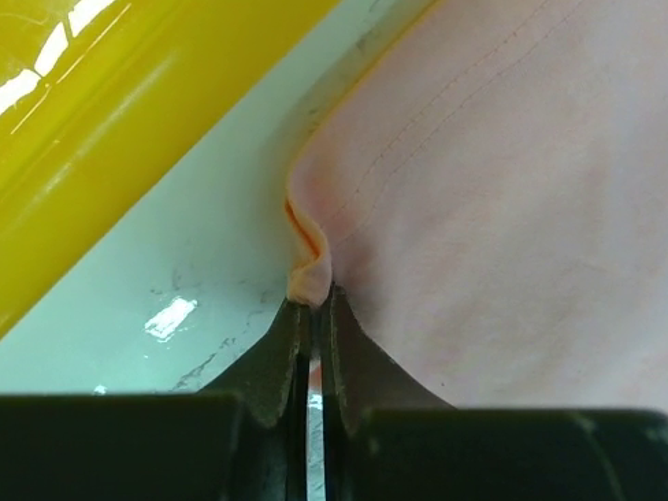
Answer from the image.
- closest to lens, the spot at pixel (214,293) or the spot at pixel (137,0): the spot at pixel (137,0)
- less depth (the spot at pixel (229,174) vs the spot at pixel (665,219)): the spot at pixel (229,174)
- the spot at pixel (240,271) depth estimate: 5.7 inches
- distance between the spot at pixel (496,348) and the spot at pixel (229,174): 4.0 inches
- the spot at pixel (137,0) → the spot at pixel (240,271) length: 2.7 inches
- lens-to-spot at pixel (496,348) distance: 6.9 inches
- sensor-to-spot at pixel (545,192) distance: 6.0 inches
